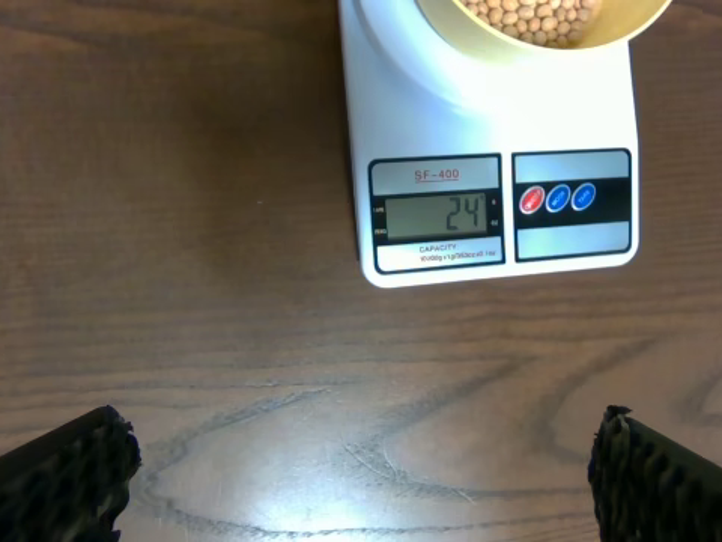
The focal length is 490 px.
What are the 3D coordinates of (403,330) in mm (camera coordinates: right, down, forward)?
(23, 31, 257)

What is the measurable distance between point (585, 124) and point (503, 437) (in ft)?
0.561

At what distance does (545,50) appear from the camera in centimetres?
18.1

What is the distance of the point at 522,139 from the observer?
9.62 inches

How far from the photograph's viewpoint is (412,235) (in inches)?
9.47

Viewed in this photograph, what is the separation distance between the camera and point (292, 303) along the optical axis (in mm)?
249

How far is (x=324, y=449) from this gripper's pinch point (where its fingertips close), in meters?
0.166

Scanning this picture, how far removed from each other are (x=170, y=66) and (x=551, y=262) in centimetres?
21.7

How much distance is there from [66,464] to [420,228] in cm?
18.7

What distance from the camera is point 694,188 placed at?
28.3cm

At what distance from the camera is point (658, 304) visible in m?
0.278

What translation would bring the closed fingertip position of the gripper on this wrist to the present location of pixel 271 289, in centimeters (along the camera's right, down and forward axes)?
(-4.6, -2.4, 15.2)

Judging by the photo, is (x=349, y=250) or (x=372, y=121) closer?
(x=372, y=121)

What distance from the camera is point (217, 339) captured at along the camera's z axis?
0.798ft

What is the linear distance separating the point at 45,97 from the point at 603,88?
0.278m

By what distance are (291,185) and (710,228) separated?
0.809 ft

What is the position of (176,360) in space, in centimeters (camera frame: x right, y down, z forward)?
(-9.0, 4.4, 24.0)

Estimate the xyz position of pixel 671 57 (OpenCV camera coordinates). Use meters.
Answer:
(0.184, -0.126, 0.283)

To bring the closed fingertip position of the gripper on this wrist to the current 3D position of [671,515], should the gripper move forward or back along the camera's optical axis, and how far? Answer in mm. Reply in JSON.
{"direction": "back", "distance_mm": 20}

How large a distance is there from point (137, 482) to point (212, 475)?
35mm

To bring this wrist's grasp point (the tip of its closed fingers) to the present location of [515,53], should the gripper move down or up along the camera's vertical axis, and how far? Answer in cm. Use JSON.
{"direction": "up", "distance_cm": 11.9}

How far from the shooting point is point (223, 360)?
0.244 meters

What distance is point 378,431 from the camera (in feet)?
0.832
